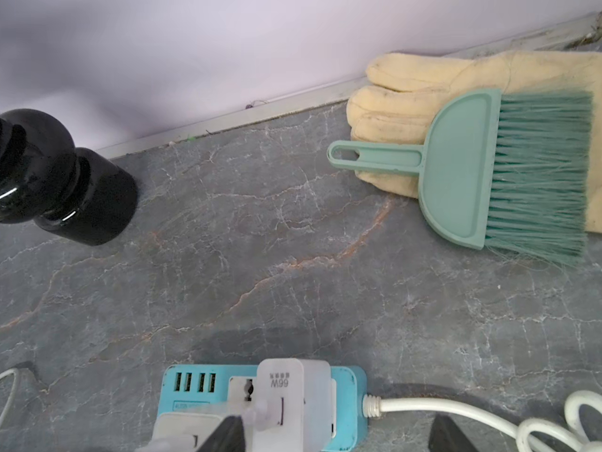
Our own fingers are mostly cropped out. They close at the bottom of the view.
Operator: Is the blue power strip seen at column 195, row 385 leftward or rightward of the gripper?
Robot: That's left.
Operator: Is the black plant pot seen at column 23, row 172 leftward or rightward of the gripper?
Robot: That's left.
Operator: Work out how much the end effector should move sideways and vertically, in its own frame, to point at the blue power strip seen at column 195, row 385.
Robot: Go 10.5 centimetres to the left and 9.9 centimetres down.
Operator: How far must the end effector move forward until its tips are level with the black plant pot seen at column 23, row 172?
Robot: Roughly 20.7 centimetres ahead of the tips.
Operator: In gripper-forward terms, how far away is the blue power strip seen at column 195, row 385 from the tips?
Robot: That'd be 11.2 centimetres.
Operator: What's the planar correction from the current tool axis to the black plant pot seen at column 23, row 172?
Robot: The in-plane displacement from the gripper axis to the black plant pot seen at column 23, row 172 amounts to 26.6 centimetres to the left and 3.0 centimetres up.
